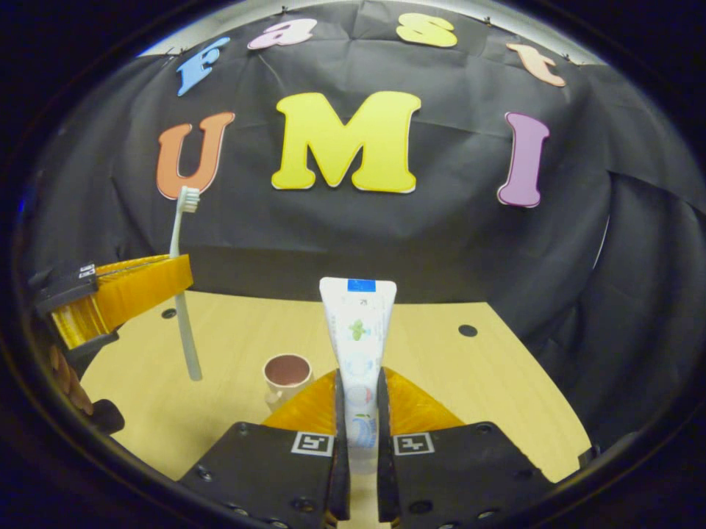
Q: Which one is less deep in the scene, the round wooden table located at (482, 381) or the surface at (387, 240)?
[A] the surface at (387, 240)
[B] the round wooden table located at (482, 381)
A: B
Q: From this vantage point, how far off is the surface at (459, 308)?
[A] 109.7 cm
[B] 36.9 cm
[C] 63.6 cm
[D] 189.2 cm
A: C
Q: How far is the toothpaste tube located at (357, 330) from where the picture was taken?
[A] 7.3 cm
[B] 13.0 cm
A: B
Q: Now determine: the surface at (544, 200) or the surface at (253, 370), which is farther from the camera?
[A] the surface at (544, 200)
[B] the surface at (253, 370)
A: A
Q: If I drew a straight line from the surface at (435, 121) to the round wooden table located at (482, 381), how long would it be?
[A] 34.6 cm
[B] 64.8 cm
[C] 121.4 cm
A: B
